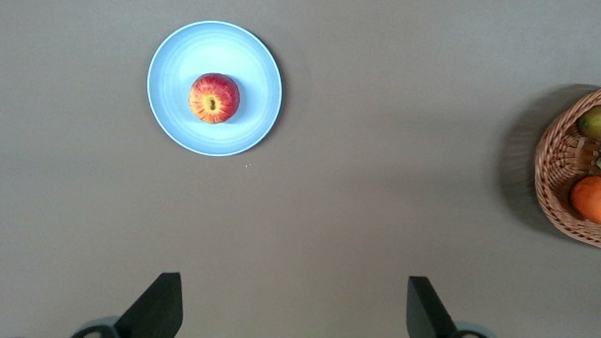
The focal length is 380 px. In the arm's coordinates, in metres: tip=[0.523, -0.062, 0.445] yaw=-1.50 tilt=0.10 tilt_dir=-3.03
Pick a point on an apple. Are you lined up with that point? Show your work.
Apple: pixel (214, 94)
Where the gripper would land: (311, 140)
Offset right in the picture ≈ -0.132 m
Offset up in the picture ≈ 0.077 m
Picture right, in the arm's axes = (cos(yaw), sin(yaw)) = (cos(-1.50), sin(-1.50)) = (0.071, -0.997)
Picture up, in the arm's axes = (-sin(yaw), cos(yaw)) = (0.997, 0.071)
Move = offset right × picture right + offset up × picture up = -0.132 × (0.071, -0.997) + 0.077 × (0.997, 0.071) = (0.067, 0.137) m
New position = tip + move = (0.523, -0.062) + (0.067, 0.137) = (0.590, 0.075) m
Distance to move = √(0.067² + 0.137²) = 0.153 m
Lined up (within 0.02 m)? 0.153 ≥ 0.02, so no
